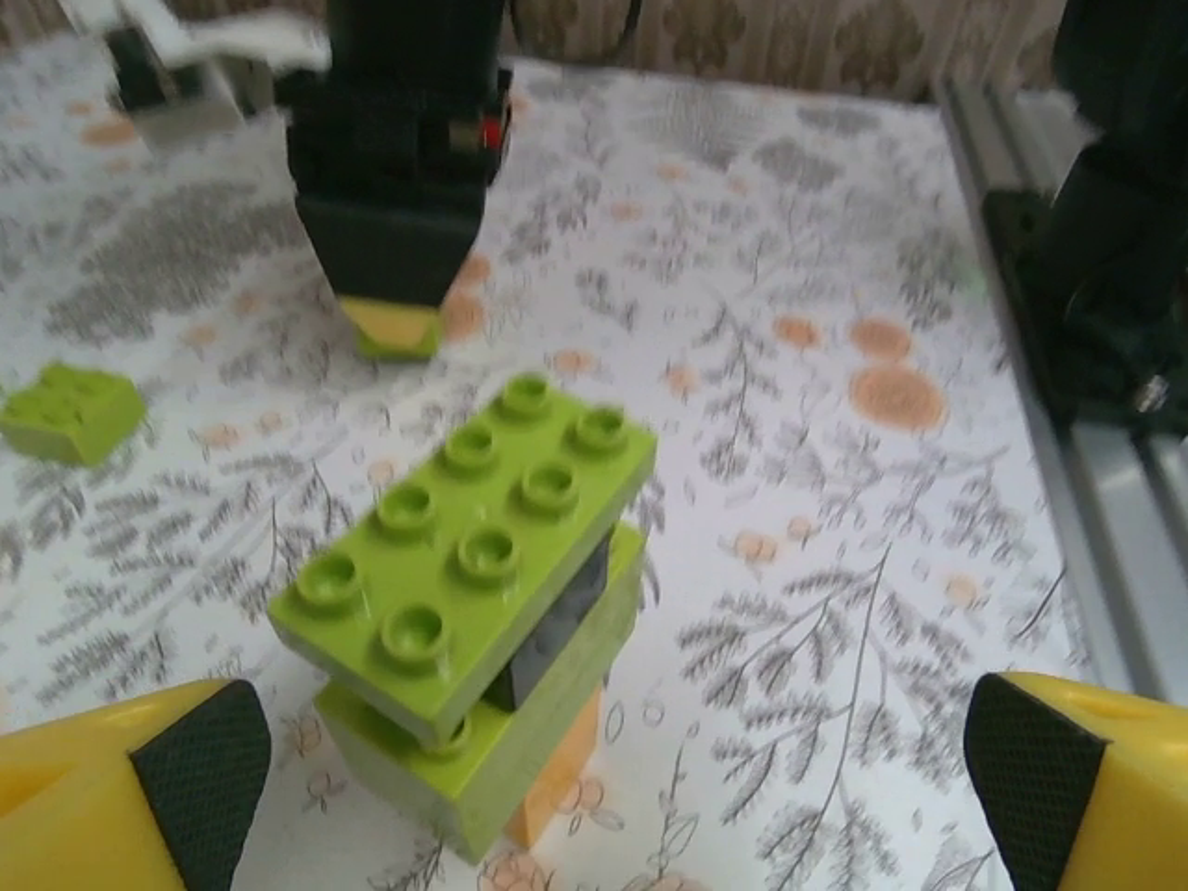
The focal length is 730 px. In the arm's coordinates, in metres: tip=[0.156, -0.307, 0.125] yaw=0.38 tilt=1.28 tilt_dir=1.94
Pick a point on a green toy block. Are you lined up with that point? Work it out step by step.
Green toy block: at (418, 604)
Going straight down, the gripper lands: below the image
Gap right in the image ≈ -0.027 m
Gap up in the image ≈ 0.013 m
Image right, in the arm's axes = (cos(yaw), sin(yaw)) = (cos(0.38), sin(0.38)) = (0.929, 0.371)
Image up, in the arm's axes = (-sin(yaw), cos(yaw)) = (-0.371, 0.929)
Move = gap right × image right + gap up × image up = -0.027 × (0.929, 0.371) + 0.013 × (-0.371, 0.929) = (-0.030, 0.002) m
Target = tip + move = (0.156, -0.307) + (-0.030, 0.002) = (0.126, -0.305) m
Distance to move = √((-0.030)² + 0.002²) = 0.030 m
Lined up (within 0.02 m)? 0.030 ≥ 0.02, so no
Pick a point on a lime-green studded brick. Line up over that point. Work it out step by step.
Lime-green studded brick: at (464, 787)
Going straight down, the gripper lands: below the image
Gap right in the image ≈ -0.024 m
Gap up in the image ≈ 0.003 m
Image right, in the arm's axes = (cos(yaw), sin(yaw)) = (cos(0.38), sin(0.38)) = (0.929, 0.371)
Image up, in the arm's axes = (-sin(yaw), cos(yaw)) = (-0.371, 0.929)
Move = gap right × image right + gap up × image up = -0.024 × (0.929, 0.371) + 0.003 × (-0.371, 0.929) = (-0.023, -0.006) m
Target = tip + move = (0.156, -0.307) + (-0.023, -0.006) = (0.133, -0.313) m
Distance to move = √((-0.023)² + (-0.006)²) = 0.024 m
Lined up to begin with (within 0.02 m)? 0.024 ≥ 0.02, so no
